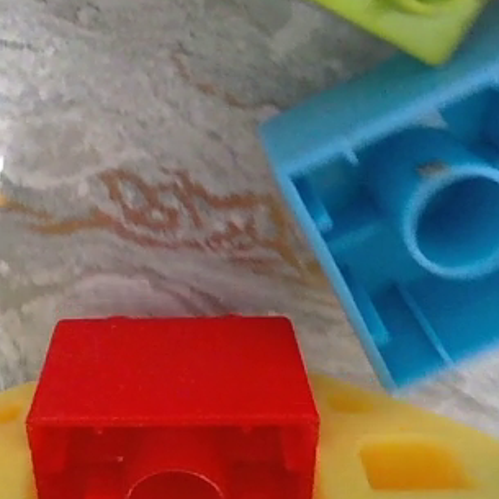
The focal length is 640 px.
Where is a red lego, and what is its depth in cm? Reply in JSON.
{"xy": [172, 429], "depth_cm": 7.1}
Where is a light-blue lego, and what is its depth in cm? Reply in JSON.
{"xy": [478, 197], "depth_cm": 7.1}
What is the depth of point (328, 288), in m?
0.096
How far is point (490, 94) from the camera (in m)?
0.075
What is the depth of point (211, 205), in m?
0.092
